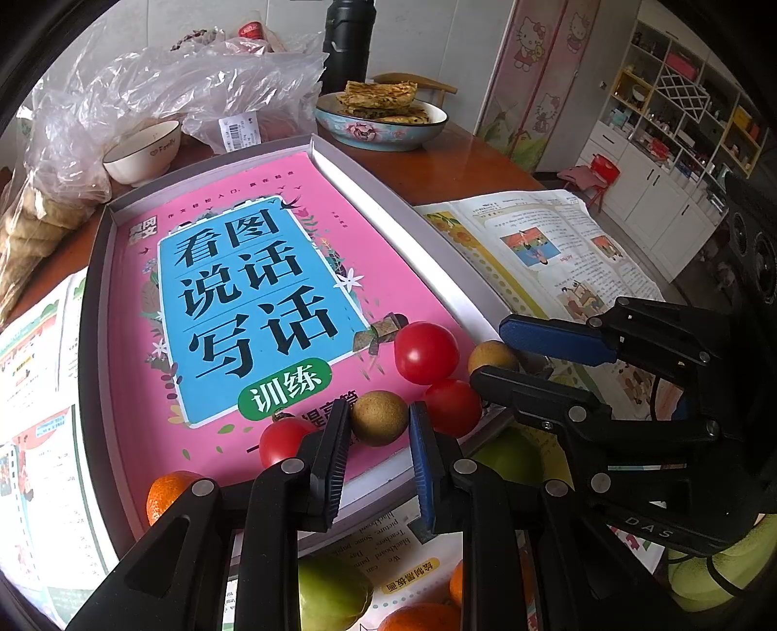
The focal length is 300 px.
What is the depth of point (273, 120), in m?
0.243
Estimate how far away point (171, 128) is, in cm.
25.5
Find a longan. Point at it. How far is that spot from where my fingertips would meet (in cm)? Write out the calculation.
Where the fingertips would meet: pixel (382, 410), depth ≈ 13.1 cm
Longan: pixel (378, 417), depth ≈ 11.4 cm
Forward = object depth - fingertip depth = 11.4 - 13.1 = -1.7 cm
Right of the fingertips ≈ -0.1 cm
Down from the fingertips ≈ -0.1 cm
Straight-line distance = sqrt(forward^2 + right^2 + down^2) = sqrt((-1.7)^2 + (-0.1)^2 + (-0.1)^2) = 1.7 cm
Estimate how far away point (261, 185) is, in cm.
24.0
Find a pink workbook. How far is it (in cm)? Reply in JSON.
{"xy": [136, 315], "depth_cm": 15.2}
